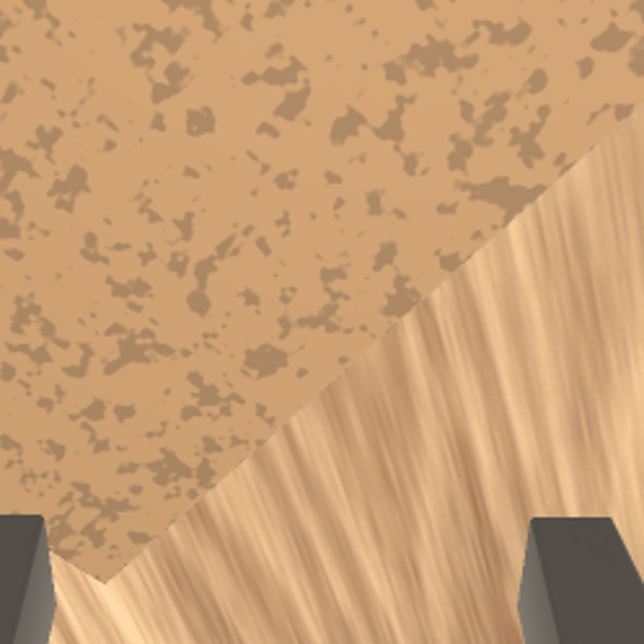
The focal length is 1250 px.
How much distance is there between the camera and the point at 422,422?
10.98 inches

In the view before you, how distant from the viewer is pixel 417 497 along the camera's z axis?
0.290 metres

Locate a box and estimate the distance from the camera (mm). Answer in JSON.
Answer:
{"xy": [195, 96], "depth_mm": 147}

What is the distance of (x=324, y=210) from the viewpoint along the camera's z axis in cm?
15.5

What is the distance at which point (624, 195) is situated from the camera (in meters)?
0.251

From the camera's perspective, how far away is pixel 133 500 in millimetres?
178

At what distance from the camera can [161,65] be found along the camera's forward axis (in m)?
0.145
